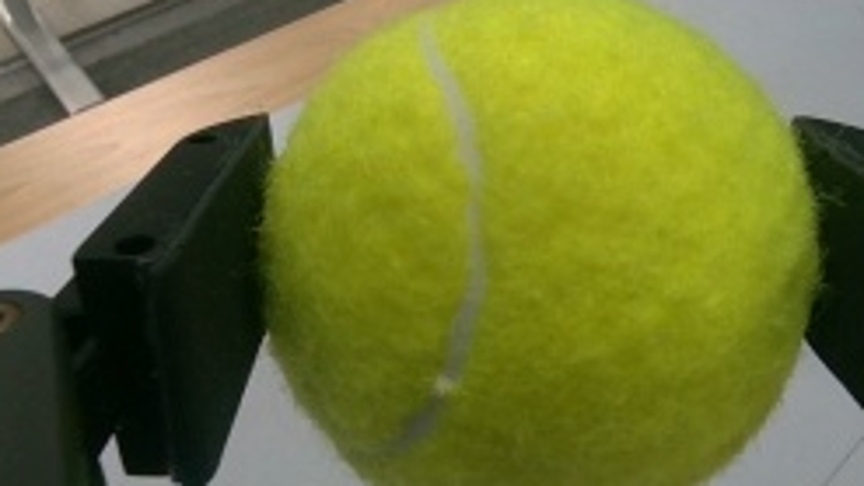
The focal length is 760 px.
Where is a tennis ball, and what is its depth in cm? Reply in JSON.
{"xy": [543, 253], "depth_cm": 7.7}
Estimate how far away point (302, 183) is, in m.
0.090
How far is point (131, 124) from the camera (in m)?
0.426
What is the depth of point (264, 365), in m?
0.287
